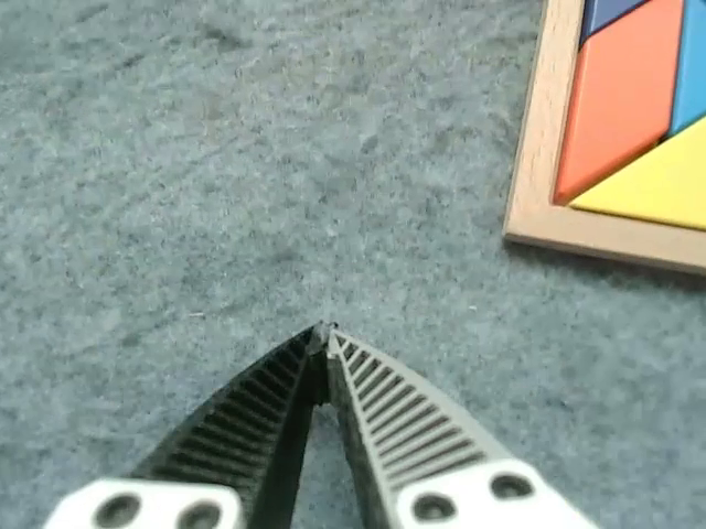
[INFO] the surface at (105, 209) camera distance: 15.5 centimeters
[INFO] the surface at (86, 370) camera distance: 14.4 centimeters
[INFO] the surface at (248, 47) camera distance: 16.4 centimeters
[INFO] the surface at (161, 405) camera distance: 14.1 centimeters
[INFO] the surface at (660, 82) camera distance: 13.7 centimeters
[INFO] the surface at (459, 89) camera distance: 15.3 centimeters
